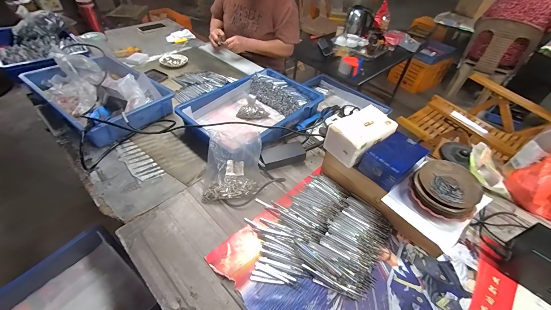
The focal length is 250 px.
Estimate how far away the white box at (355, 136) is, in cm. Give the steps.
Edges: (330, 154), (382, 111)
Real size ≈ 17.0 cm
Size in pixels = √((382 − 330)² + (154 − 111)²) = 67 px
Depth = focal length × real size ÷ size in pixels = 250 × 17.0 ÷ 67 = 63.4 cm
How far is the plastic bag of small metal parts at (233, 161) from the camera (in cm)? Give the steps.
Edges: (232, 131), (232, 199)
Real size ≈ 17.7 cm
Size in pixels = 199 − 131 = 68 px
Depth = focal length × real size ÷ size in pixels = 250 × 17.7 ÷ 68 = 65.1 cm
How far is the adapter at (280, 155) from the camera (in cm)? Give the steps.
Edges: (259, 162), (305, 151)
Real size ≈ 14.1 cm
Size in pixels = √((305 − 259)² + (162 − 151)²) = 47 px
Depth = focal length × real size ÷ size in pixels = 250 × 14.1 ÷ 47 = 75.0 cm
